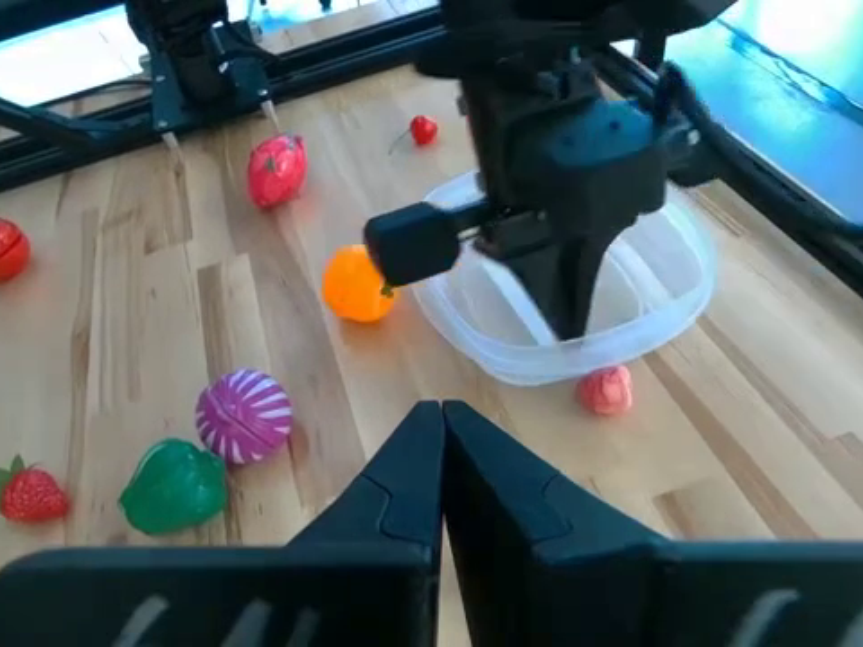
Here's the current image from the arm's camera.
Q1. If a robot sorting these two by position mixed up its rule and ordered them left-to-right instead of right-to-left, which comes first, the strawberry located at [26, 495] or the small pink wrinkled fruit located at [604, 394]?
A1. the strawberry

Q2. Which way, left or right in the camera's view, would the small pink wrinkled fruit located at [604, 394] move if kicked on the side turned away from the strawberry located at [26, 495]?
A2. left

